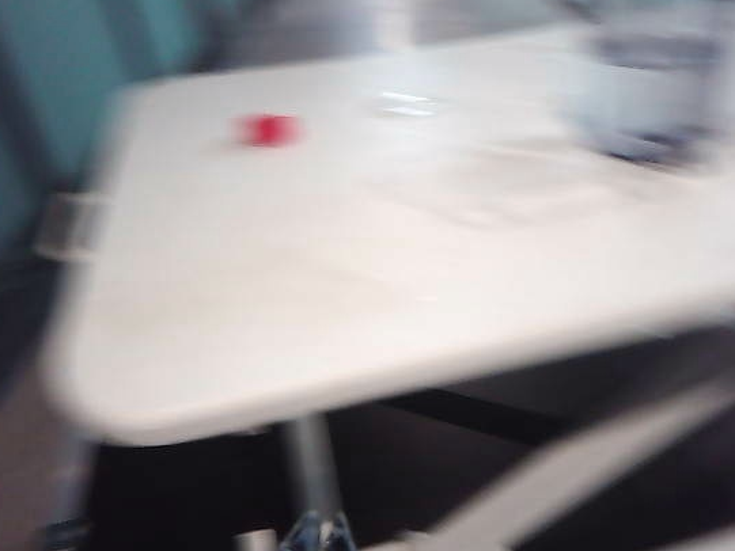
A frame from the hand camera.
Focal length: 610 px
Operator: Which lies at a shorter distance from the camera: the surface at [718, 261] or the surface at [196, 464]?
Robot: the surface at [718, 261]
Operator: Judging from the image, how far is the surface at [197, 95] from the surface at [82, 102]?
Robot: about 174.8 centimetres
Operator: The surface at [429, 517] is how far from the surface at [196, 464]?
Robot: about 24.0 centimetres
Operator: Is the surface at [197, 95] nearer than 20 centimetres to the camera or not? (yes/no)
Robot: no
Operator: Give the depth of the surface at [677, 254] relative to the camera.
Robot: about 27.2 centimetres
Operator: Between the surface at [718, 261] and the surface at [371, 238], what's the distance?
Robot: about 15.7 centimetres
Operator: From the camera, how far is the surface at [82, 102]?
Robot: about 206.1 centimetres
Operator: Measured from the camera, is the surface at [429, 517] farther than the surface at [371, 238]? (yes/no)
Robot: yes
